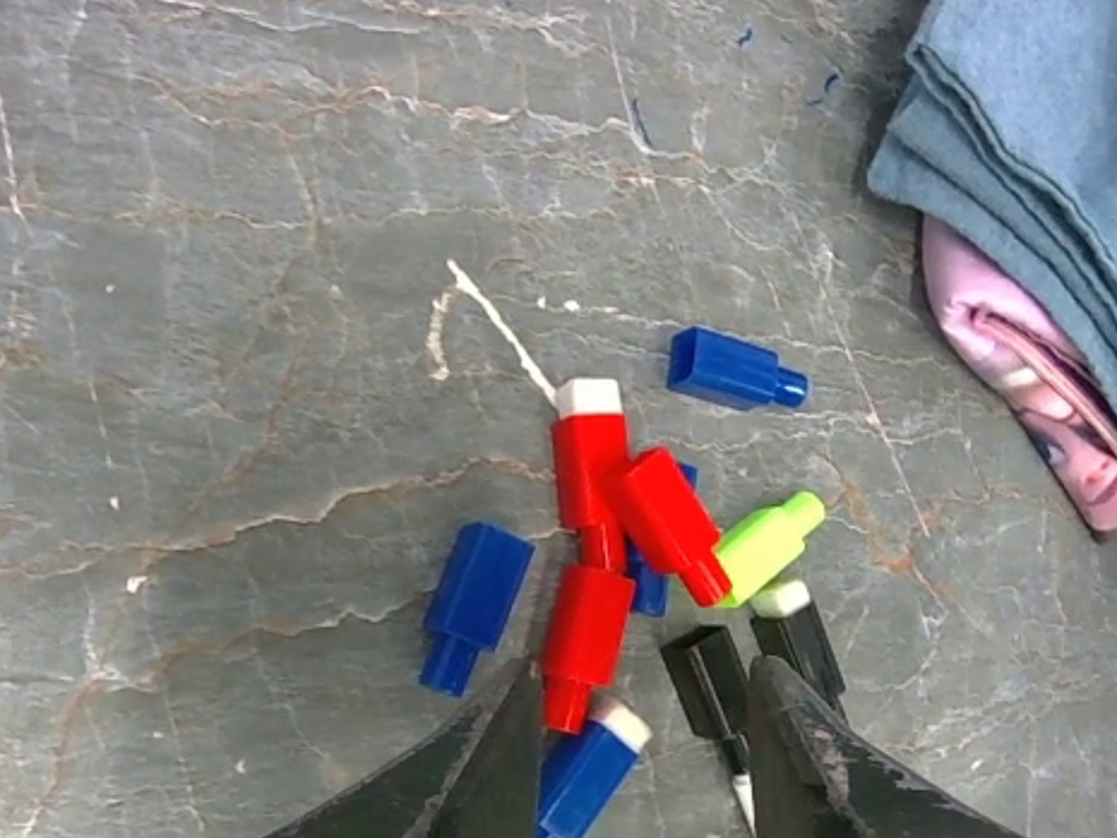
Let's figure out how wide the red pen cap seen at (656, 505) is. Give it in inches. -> 0.6 in
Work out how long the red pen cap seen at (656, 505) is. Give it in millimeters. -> 34 mm
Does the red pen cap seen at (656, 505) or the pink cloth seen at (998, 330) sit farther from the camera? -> The pink cloth
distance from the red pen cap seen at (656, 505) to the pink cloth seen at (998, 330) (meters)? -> 0.126 m
